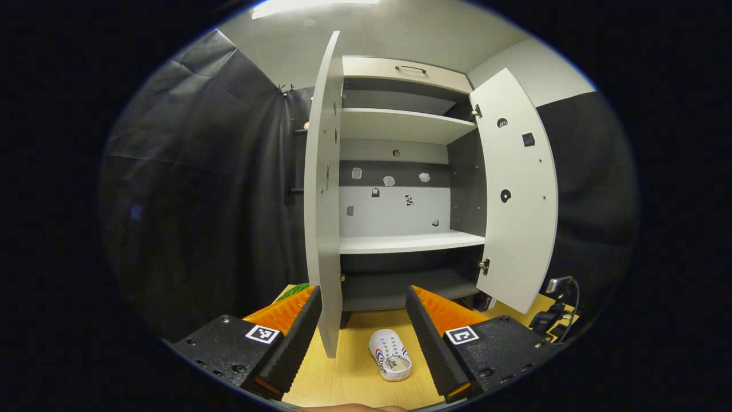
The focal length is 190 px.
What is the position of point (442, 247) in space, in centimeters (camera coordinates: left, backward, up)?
(-21.3, -45.8, -12.7)

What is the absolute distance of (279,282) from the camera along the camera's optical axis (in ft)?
2.73

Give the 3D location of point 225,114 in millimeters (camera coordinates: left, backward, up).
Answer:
(602, -512, 449)

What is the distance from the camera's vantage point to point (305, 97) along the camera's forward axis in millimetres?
931

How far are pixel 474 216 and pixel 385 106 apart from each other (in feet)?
2.07

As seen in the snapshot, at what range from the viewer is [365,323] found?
0.49m

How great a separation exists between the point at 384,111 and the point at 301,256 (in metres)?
0.85

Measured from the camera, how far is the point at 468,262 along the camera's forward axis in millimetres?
558

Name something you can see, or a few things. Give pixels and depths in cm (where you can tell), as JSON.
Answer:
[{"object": "top drawer", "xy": [409, 71], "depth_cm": 47.7}, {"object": "shoe", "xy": [390, 355]}]

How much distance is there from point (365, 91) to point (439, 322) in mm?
769

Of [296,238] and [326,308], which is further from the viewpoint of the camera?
[296,238]

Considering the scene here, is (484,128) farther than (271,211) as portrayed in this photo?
No

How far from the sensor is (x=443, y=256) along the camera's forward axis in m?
0.73

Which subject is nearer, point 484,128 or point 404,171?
point 484,128

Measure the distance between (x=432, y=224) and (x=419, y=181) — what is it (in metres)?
0.21

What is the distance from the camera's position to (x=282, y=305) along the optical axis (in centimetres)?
10.1

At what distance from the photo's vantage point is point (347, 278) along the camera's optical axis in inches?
25.20

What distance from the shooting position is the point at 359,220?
0.70m
